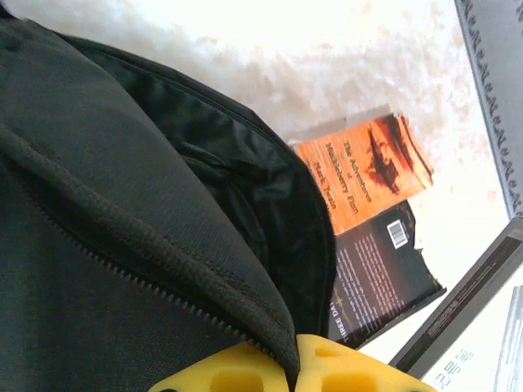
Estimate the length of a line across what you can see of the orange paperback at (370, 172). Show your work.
Actual span: about 10.3 cm
Opposite edges: (350, 128), (387, 208)
Span in the image = sqrt((387 - 350)^2 + (208 - 128)^2) = 88 px
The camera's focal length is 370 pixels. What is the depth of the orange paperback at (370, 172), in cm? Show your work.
Depth = focal length * actual span / span in the image = 370 * 10.3 / 88 = 43.3 cm
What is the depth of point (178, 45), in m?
0.357
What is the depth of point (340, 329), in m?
0.401
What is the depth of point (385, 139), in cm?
44.7
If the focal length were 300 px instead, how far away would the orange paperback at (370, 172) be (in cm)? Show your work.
Depth = focal length * actual span / span in the image = 300 * 10.3 / 88 = 35.1 cm
